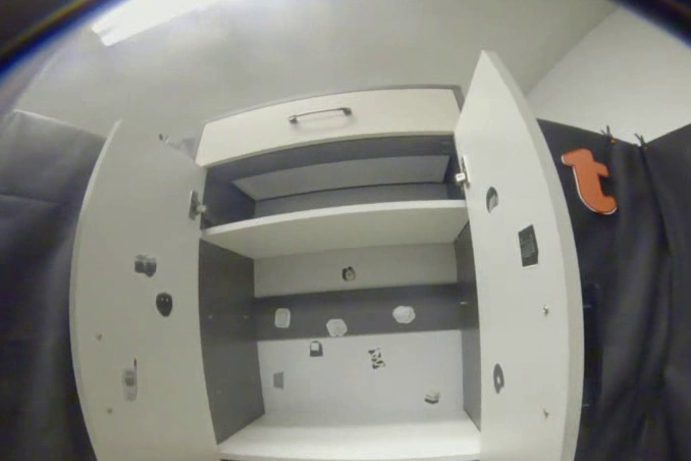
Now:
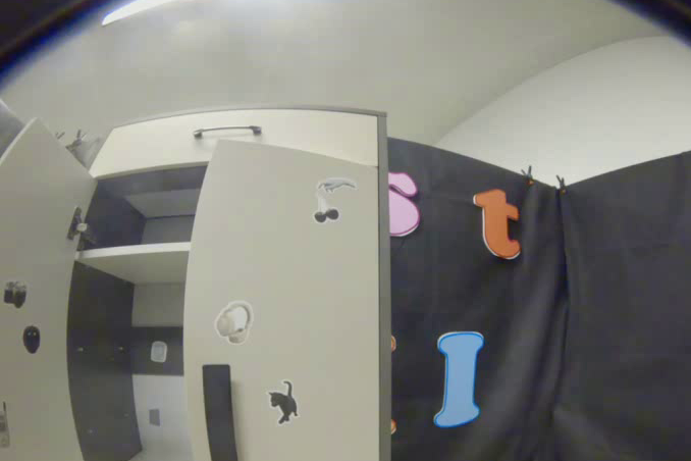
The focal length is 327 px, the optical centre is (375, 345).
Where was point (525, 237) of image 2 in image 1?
[619, 192]
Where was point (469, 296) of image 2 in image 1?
hidden
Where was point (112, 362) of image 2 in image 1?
[238, 330]
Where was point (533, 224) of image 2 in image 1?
[624, 181]
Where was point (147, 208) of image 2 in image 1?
[254, 191]
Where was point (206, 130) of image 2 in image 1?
[300, 115]
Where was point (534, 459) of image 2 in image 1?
[645, 419]
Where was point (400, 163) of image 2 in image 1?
hidden
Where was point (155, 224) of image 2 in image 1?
[264, 206]
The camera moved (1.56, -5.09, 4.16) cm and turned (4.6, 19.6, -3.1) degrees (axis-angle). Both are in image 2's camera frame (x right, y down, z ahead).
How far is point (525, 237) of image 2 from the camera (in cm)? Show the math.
Same point in image 1: (619, 192)
Lens distortion: too large to triangulate
Depth: about 102.0 cm
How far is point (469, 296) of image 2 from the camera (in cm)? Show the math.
Same point in image 1: hidden, so can't triangulate
Depth: about 95.6 cm
